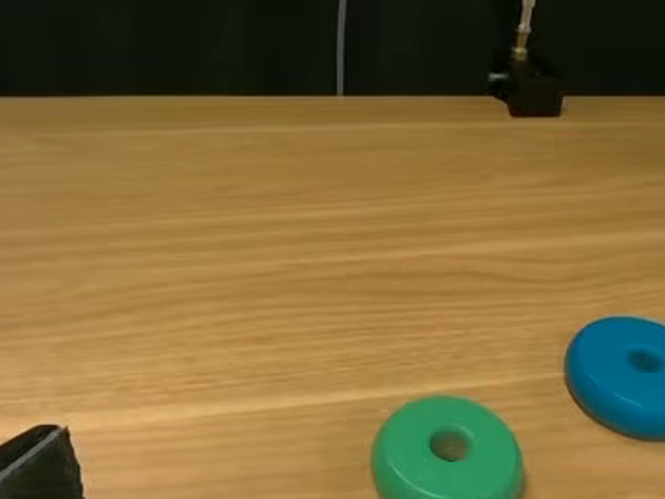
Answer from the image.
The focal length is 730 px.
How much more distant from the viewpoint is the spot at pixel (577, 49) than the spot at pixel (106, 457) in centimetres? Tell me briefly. Something like 41.1 centimeters.
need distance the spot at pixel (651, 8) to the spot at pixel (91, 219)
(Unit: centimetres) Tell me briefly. It comes to 56.9 centimeters.
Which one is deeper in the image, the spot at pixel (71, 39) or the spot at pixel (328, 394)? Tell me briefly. Farther: the spot at pixel (71, 39)
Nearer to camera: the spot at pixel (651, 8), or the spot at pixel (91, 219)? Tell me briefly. The spot at pixel (91, 219) is in front.
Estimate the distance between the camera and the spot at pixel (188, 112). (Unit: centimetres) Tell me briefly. Somewhere near 57.1 centimeters.
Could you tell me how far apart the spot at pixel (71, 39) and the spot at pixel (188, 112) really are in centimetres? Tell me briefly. About 14.1 centimeters.
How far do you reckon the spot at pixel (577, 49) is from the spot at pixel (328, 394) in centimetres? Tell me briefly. My estimate is 52.7 centimeters.
